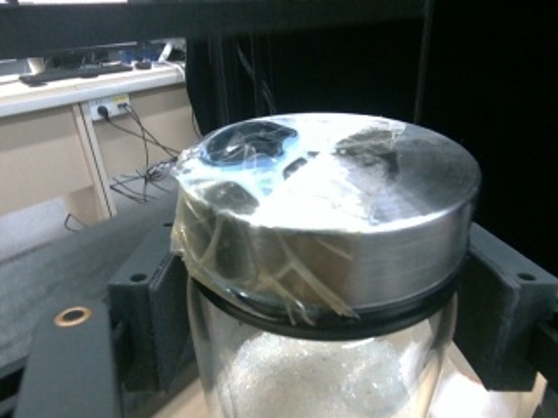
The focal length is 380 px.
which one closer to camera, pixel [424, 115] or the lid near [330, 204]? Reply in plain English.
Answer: Comparing pixel [424, 115] and the lid near [330, 204], the smaller distance from the camera belongs to the lid near [330, 204].
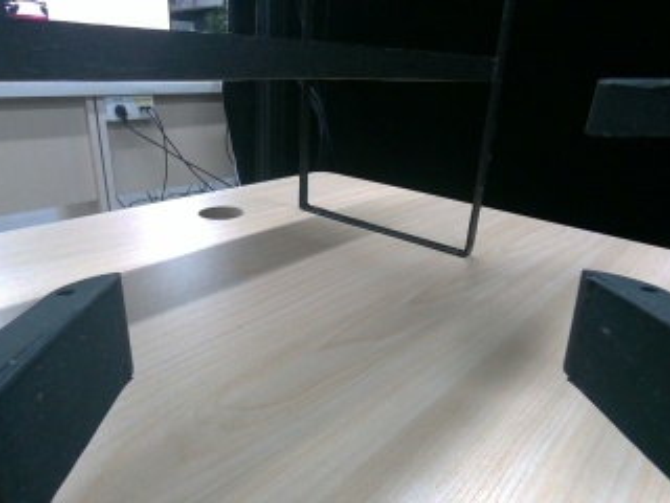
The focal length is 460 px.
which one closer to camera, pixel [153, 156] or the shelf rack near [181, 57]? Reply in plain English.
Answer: Comparing pixel [153, 156] and the shelf rack near [181, 57], the smaller distance from the camera belongs to the shelf rack near [181, 57].
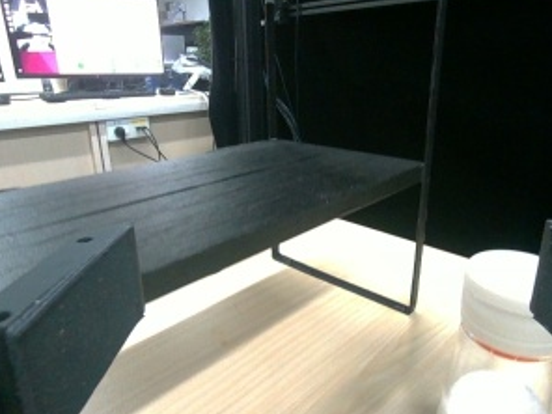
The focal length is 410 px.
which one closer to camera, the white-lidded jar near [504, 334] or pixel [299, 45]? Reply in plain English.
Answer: Comparing the white-lidded jar near [504, 334] and pixel [299, 45], the smaller distance from the camera belongs to the white-lidded jar near [504, 334].
